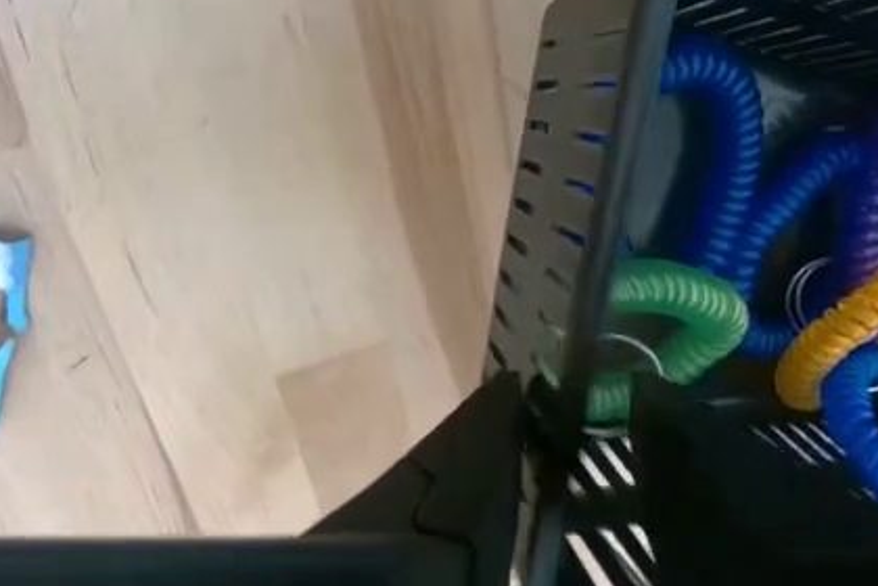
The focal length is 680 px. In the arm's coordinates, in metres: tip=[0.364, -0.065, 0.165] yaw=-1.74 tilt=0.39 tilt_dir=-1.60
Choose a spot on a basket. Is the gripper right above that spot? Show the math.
Basket: at (841, 214)
Spot straight below the gripper: (542, 355)
Gap right in the image ≈ 0.114 m
Gap up in the image ≈ 0.009 m
Image right, in the arm's axes = (cos(yaw), sin(yaw)) = (cos(-1.74), sin(-1.74)) = (-0.168, -0.986)
Image up, in the arm's axes = (-sin(yaw), cos(yaw)) = (0.986, -0.168)
Move = gap right × image right + gap up × image up = 0.114 × (-0.168, -0.986) + 0.009 × (0.986, -0.168) = (-0.010, -0.114) m
Goal = tip + move = (0.364, -0.065) + (-0.010, -0.114) = (0.354, -0.179) m
Length of the move = √((-0.010)² + (-0.114)²) = 0.114 m
Lined up (within 0.02 m)? 0.114 ≥ 0.02, so no
